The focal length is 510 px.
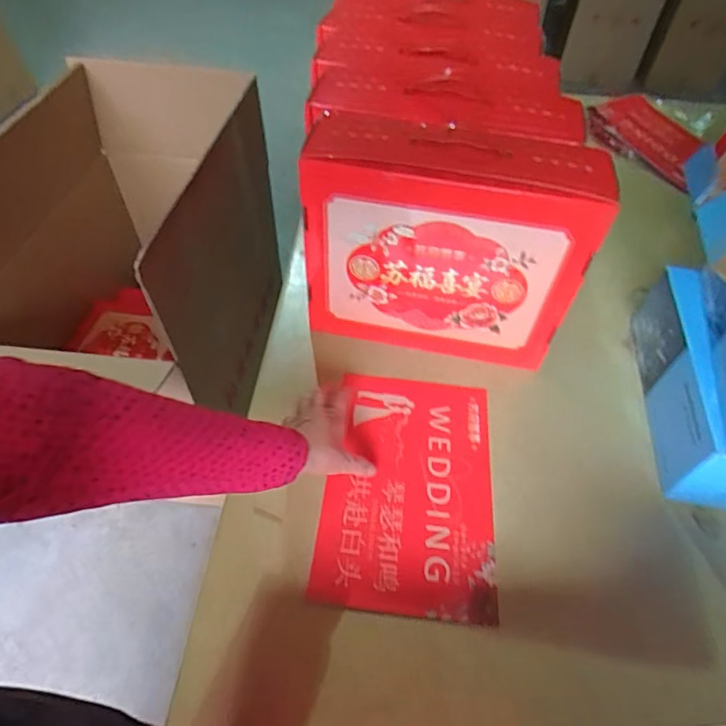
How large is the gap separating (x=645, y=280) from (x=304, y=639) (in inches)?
28.75

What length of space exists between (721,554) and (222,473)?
0.550m

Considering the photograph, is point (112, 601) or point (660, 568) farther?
point (112, 601)

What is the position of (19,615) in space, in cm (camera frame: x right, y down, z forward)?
(-76.1, 55.9, 112.8)

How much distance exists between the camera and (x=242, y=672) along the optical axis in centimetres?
48.3

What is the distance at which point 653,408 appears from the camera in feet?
2.180

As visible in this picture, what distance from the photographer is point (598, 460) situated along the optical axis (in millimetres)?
637

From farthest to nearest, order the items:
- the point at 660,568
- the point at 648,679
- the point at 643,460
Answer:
the point at 643,460 → the point at 660,568 → the point at 648,679

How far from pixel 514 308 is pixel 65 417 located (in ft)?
1.656

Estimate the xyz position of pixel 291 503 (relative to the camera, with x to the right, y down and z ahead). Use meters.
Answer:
(-0.082, 0.161, 0.585)

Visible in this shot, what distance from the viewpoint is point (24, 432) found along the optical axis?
0.272 m

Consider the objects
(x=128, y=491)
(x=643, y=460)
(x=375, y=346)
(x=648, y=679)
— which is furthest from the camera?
(x=375, y=346)

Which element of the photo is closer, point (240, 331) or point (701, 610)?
point (701, 610)

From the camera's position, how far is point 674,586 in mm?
553

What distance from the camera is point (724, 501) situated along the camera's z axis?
1.909 ft

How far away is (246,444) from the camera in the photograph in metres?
0.442

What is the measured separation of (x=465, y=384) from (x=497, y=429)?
78mm

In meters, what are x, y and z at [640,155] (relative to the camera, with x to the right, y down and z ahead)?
(0.568, -0.424, 1.039)

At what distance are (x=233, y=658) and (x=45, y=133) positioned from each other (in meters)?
1.083

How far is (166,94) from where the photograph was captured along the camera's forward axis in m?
1.078

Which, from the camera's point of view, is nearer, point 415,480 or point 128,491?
point 128,491

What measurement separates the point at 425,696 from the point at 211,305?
76.8 cm

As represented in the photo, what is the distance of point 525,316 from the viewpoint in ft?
2.104
